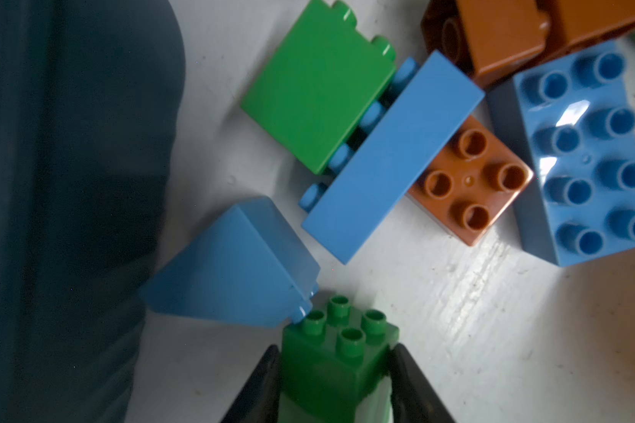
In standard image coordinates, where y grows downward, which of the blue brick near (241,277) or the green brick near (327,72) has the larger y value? the blue brick
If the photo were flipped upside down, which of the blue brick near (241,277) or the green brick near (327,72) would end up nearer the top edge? the blue brick
